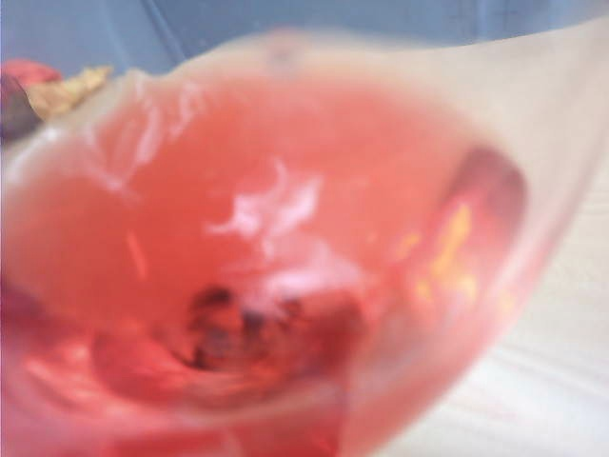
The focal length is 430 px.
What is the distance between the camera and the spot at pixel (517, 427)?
0.187 m
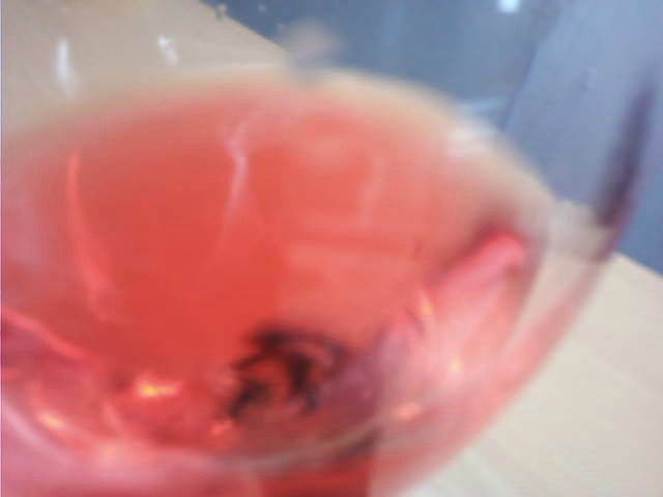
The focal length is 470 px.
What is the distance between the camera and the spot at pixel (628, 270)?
0.504 m
